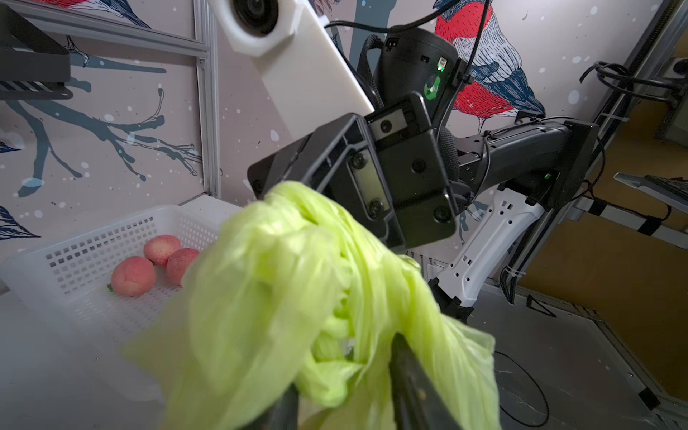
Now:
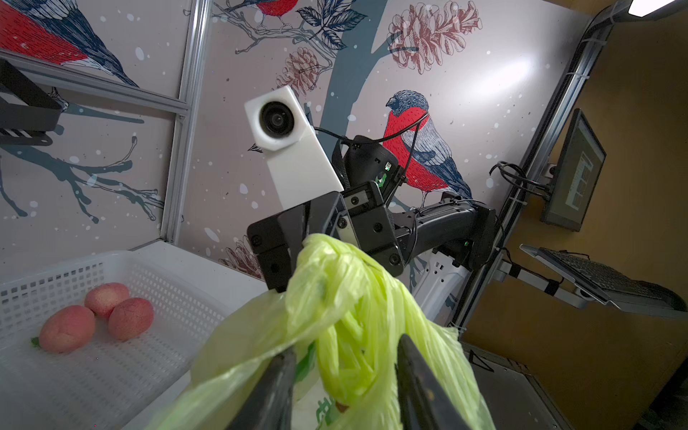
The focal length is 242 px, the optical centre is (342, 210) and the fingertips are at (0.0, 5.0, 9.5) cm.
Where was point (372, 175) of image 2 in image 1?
[417, 84]
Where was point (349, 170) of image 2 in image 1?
[382, 84]
